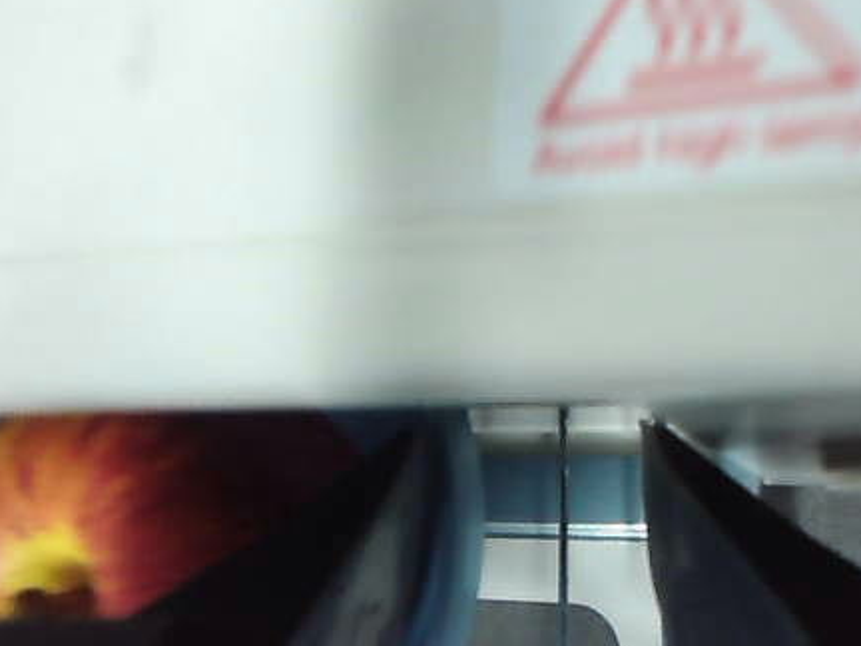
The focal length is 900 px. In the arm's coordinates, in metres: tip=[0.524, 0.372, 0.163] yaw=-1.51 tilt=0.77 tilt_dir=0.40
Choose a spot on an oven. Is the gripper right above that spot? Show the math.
Oven: pixel (188, 100)
Going straight down, the gripper lands at: (539, 450)
Gap right in the image ~ -0.010 m
Gap up in the image ~ 0.019 m
Image right, in the arm's axes = (cos(yaw), sin(yaw)) = (cos(-1.51), sin(-1.51)) = (0.061, -0.998)
Image up, in the arm's axes = (-sin(yaw), cos(yaw)) = (0.998, 0.061)
Move = gap right * image right + gap up * image up = -0.010 * (0.061, -0.998) + 0.019 * (0.998, 0.061) = (0.018, 0.011) m
New position = tip + move = (0.524, 0.372) + (0.018, 0.011) = (0.542, 0.383) m
Distance to move = sqrt(0.018**2 + 0.011**2) = 0.021 m
Lined up (within 0.02 m)? 0.021 >= 0.02, so no
